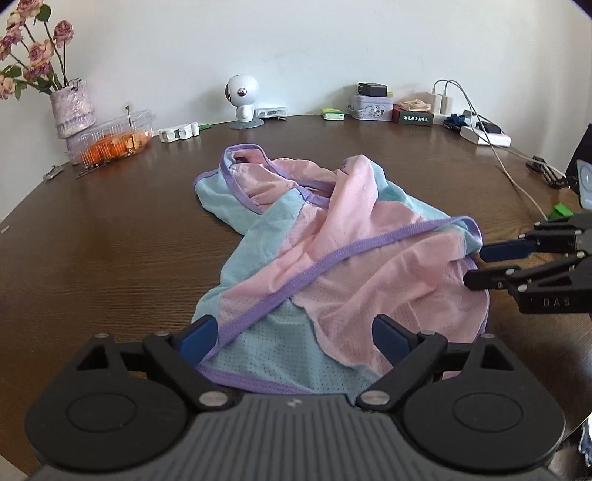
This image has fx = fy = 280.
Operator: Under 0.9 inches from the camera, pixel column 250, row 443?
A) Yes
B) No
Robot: B
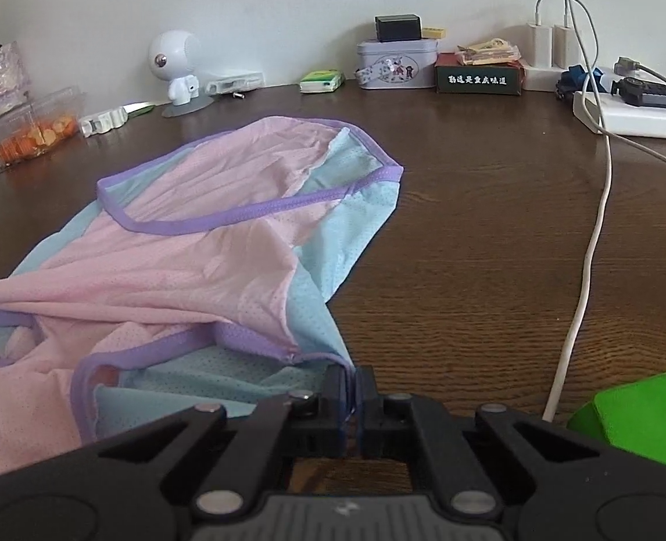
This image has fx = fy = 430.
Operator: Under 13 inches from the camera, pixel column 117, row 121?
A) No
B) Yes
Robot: A
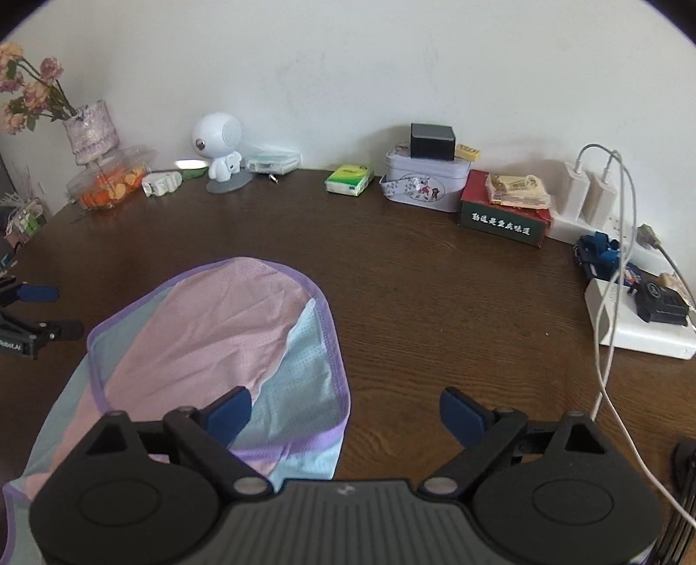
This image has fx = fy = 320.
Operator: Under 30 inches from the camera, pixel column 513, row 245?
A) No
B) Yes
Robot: B
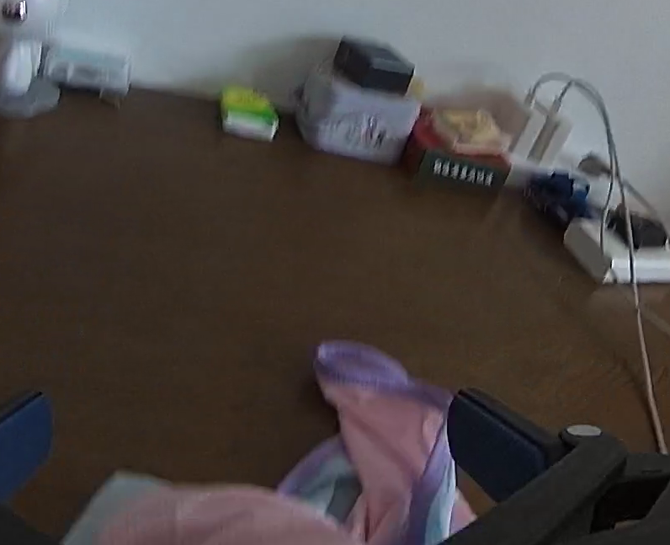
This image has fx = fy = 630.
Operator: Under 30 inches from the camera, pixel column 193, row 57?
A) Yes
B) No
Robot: A
